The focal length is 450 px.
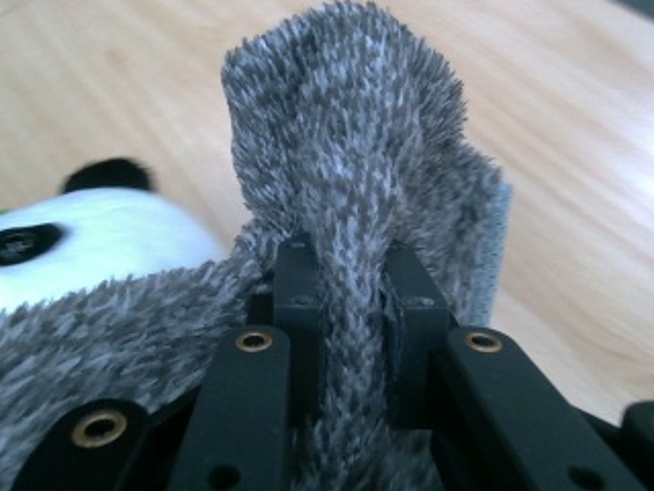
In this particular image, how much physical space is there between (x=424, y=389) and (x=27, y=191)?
258 mm

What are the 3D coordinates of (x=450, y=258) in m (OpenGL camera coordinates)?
(0.037, -0.004, -0.137)

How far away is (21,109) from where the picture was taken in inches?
10.58

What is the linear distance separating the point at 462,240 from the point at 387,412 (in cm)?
7.6

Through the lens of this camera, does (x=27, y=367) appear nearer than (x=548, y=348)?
Yes

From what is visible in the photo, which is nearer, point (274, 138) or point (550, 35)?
point (274, 138)

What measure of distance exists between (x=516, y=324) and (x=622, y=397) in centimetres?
5.0

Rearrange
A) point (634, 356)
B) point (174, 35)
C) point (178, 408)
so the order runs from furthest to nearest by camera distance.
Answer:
1. point (174, 35)
2. point (634, 356)
3. point (178, 408)

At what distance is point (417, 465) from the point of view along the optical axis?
0.269ft

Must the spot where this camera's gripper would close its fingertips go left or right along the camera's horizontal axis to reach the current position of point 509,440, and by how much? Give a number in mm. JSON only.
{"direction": "right", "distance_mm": 18}

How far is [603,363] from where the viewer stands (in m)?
0.200

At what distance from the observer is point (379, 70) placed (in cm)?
10.6

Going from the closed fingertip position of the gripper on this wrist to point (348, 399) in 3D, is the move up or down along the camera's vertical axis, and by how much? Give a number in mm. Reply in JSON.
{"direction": "down", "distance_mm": 21}

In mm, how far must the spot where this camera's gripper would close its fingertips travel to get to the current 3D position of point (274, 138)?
38

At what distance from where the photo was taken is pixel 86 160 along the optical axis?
252mm

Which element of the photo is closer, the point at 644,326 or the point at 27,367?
the point at 27,367

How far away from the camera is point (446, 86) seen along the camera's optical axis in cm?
13.2

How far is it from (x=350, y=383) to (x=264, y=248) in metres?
0.043

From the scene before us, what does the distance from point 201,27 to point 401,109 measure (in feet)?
0.785

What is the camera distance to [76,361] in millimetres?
81

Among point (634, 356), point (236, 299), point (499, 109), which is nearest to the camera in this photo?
point (236, 299)

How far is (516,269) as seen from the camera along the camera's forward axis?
218 millimetres

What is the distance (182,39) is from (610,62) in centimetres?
26.2

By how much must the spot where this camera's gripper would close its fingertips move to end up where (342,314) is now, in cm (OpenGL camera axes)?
(0.0, -0.7, 2.8)

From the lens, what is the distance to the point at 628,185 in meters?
0.234

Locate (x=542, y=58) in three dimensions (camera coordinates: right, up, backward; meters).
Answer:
(0.128, 0.111, -0.268)

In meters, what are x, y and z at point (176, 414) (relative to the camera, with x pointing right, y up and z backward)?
(-0.022, -0.025, -0.064)
